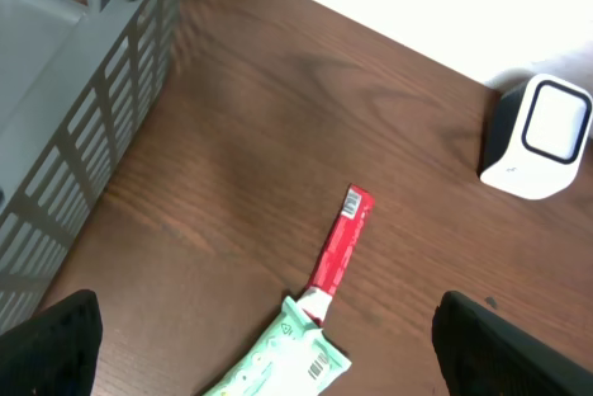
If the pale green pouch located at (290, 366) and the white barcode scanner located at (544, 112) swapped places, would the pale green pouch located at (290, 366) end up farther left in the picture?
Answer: No.
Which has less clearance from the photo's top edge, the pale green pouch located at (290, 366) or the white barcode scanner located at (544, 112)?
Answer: The white barcode scanner.
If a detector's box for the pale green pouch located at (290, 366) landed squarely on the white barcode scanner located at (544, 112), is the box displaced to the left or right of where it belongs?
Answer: Right.
